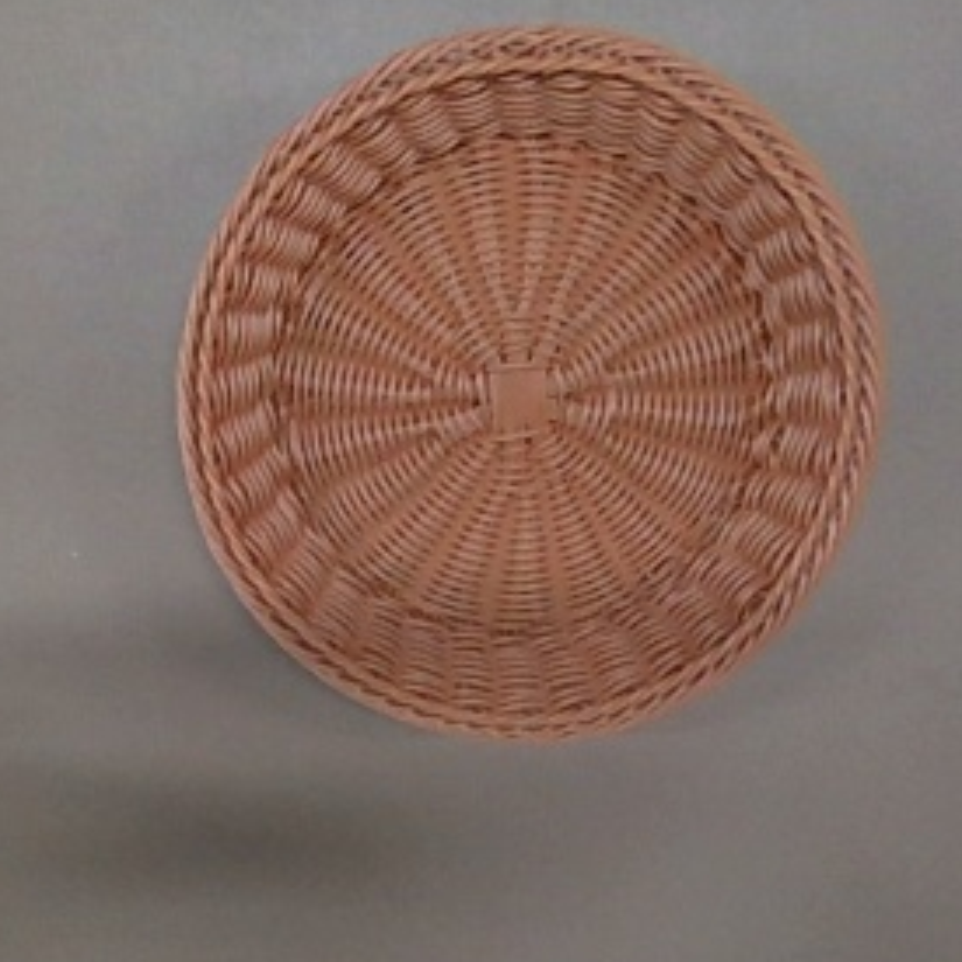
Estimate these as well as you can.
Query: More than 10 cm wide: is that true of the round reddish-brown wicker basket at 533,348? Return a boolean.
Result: true
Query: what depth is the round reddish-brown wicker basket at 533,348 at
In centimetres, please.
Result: Somewhere near 59.7 cm.
